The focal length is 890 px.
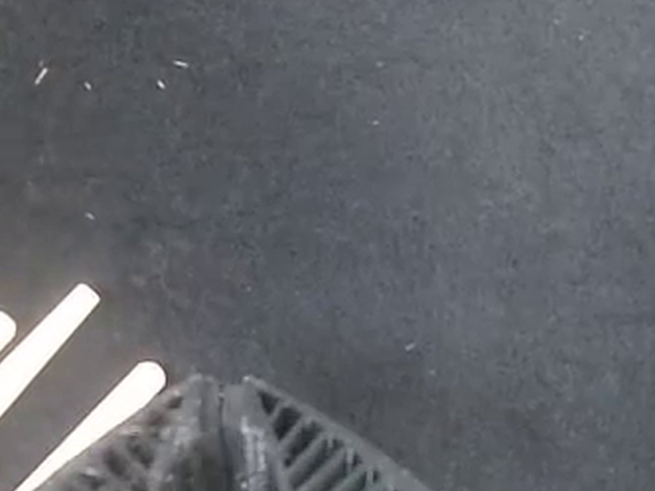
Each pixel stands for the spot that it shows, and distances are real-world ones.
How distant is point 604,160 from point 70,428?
116 mm

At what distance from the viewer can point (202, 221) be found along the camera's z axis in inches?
6.45

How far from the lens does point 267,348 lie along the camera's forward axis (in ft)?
0.52

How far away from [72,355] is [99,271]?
16 millimetres

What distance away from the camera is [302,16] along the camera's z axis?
0.593 ft

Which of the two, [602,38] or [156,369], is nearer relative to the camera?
[156,369]

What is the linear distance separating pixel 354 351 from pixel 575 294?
4.6 cm

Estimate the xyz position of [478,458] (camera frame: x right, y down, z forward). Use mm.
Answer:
(27, 39, 162)

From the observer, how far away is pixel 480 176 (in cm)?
17.8

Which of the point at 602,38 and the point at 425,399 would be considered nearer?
the point at 425,399

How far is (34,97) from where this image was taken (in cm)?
16.4

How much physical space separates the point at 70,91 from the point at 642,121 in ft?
0.38

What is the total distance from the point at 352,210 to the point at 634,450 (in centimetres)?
6.9

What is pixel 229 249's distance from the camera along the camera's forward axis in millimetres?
163

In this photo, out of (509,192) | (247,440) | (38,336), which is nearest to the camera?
(247,440)

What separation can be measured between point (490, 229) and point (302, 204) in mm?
37

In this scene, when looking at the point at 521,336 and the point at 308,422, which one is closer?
the point at 308,422

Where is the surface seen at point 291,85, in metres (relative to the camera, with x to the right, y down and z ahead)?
(-0.007, -0.031, 0.176)

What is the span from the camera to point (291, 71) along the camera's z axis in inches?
6.96

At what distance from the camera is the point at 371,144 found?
176mm

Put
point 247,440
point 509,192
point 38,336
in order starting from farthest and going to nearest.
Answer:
point 509,192
point 38,336
point 247,440

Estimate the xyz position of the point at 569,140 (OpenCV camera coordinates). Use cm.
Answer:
(4.9, -2.1, 18.5)

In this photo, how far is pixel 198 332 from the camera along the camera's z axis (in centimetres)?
15.8
